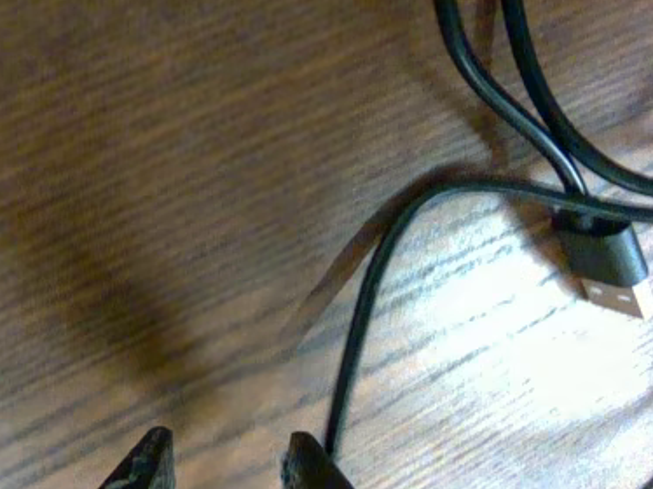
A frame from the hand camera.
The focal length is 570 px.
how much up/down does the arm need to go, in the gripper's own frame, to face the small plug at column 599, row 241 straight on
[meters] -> 0.024 m up
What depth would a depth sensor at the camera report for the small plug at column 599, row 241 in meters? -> 0.117 m
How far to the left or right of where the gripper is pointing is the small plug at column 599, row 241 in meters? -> 0.075 m to the right
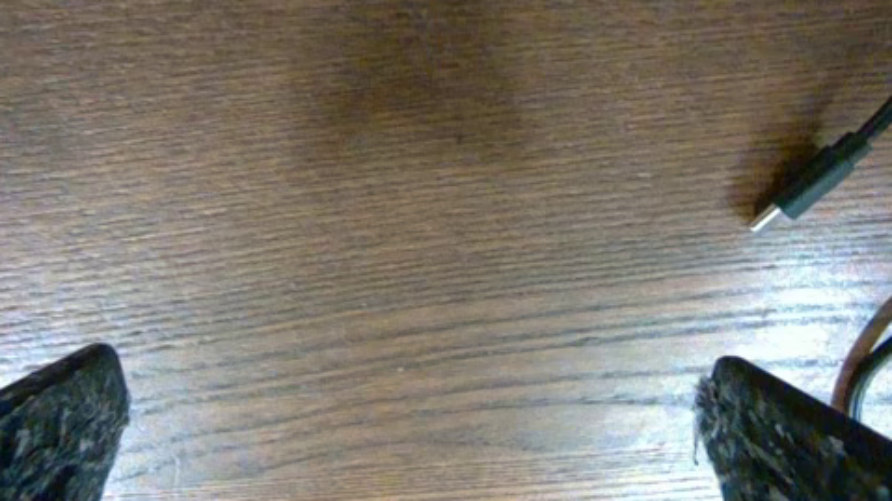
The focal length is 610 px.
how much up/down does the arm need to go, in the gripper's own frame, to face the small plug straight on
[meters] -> 0.017 m up
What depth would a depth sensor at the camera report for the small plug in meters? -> 0.128 m
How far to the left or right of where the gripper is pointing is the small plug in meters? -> 0.087 m to the right
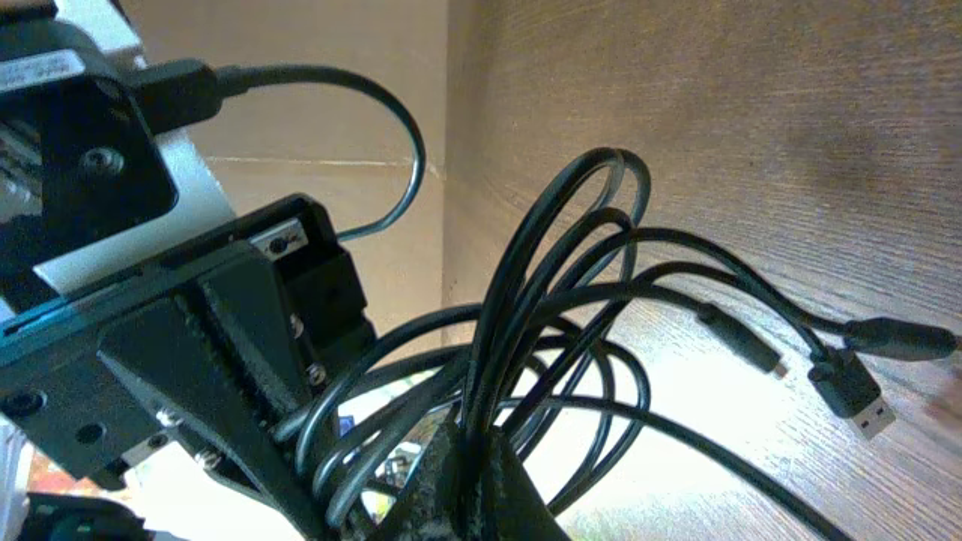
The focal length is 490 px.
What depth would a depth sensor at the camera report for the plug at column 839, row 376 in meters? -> 0.161 m
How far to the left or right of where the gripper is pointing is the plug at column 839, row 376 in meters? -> 0.121 m to the right
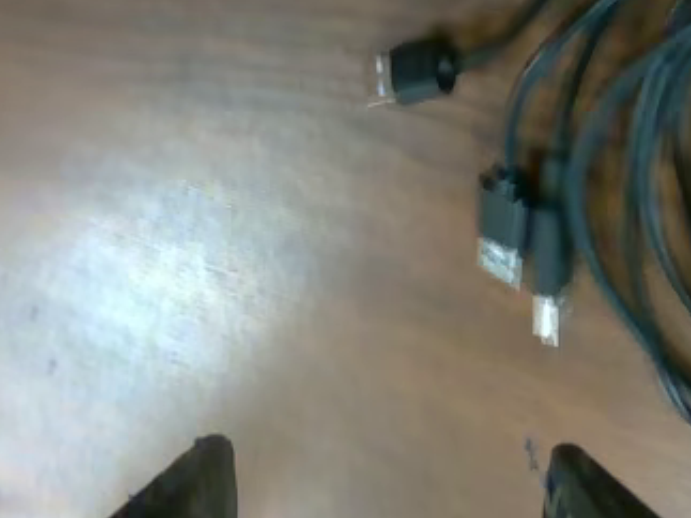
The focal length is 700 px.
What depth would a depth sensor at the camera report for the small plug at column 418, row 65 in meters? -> 0.178 m
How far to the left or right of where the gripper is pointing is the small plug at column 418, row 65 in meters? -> 0.005 m to the right
